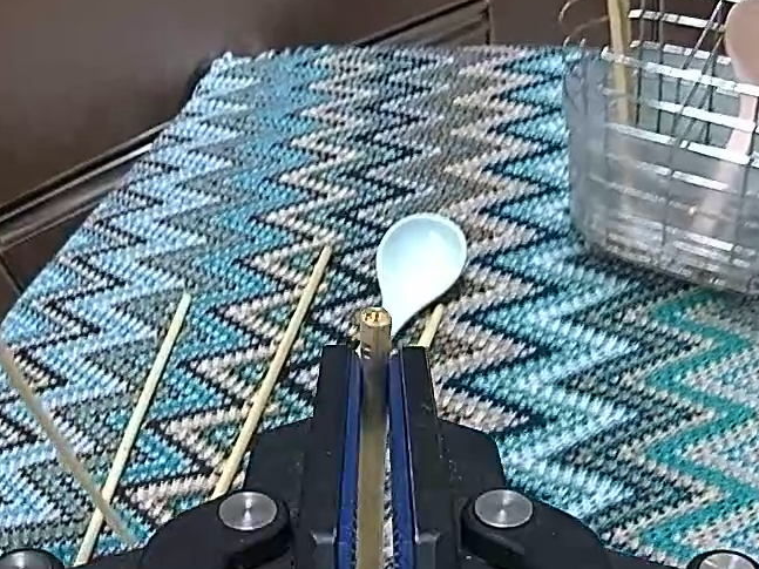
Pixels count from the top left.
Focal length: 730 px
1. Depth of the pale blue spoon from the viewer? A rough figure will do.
Maybe 39 centimetres.
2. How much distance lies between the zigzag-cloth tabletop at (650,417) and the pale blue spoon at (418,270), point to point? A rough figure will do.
Looks like 15 centimetres.
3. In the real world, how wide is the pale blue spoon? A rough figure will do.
Approximately 5 centimetres.
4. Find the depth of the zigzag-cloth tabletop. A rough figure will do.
The depth is 30 centimetres.
